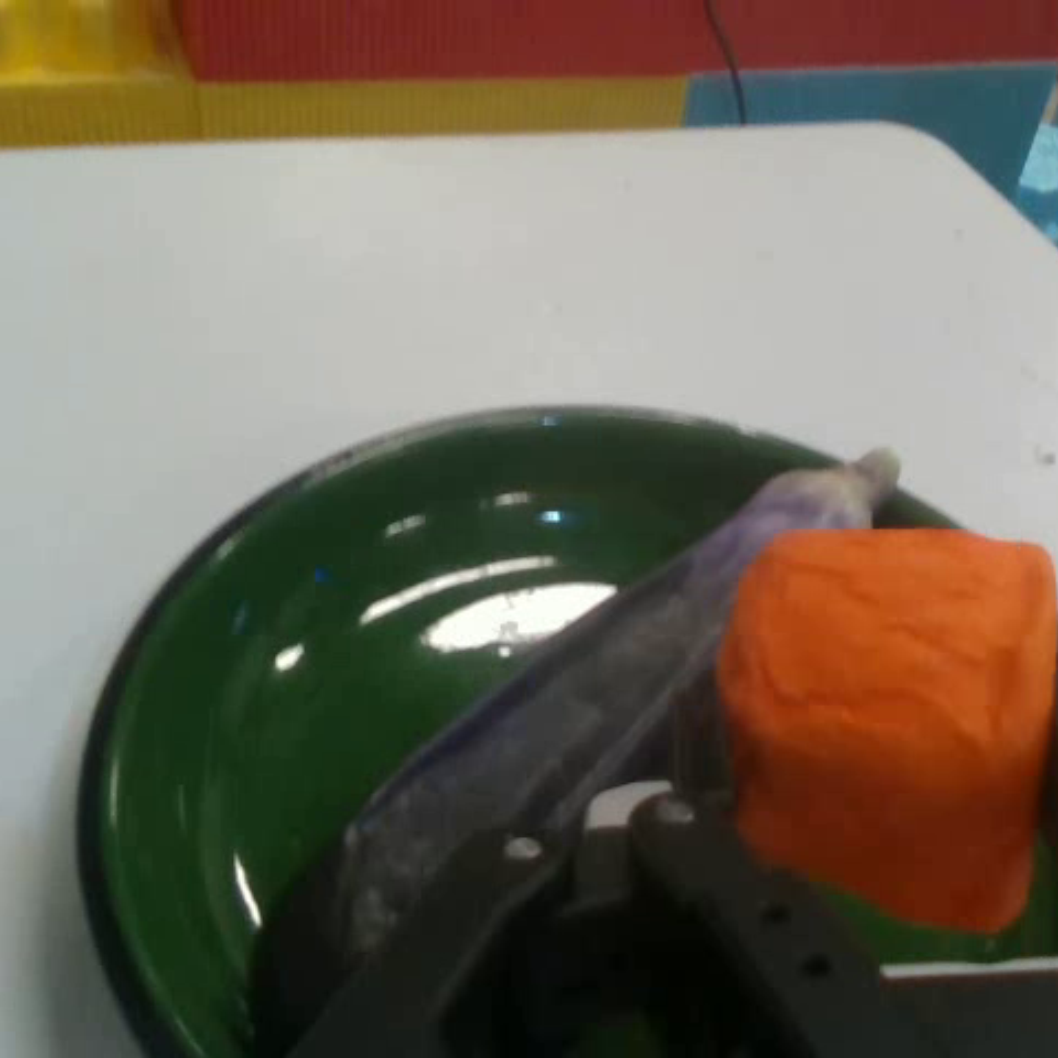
Is the orange toy at pixel x=893, y=715 more than 8 cm in width? (yes/no)
No.

Tell me the distance between the green plate at pixel x=170, y=728 and the purple eggplant at pixel x=567, y=706.
~8 cm.

If you measured from the camera, would the green plate at pixel x=170, y=728 or the orange toy at pixel x=893, y=715 be closer?
The orange toy.

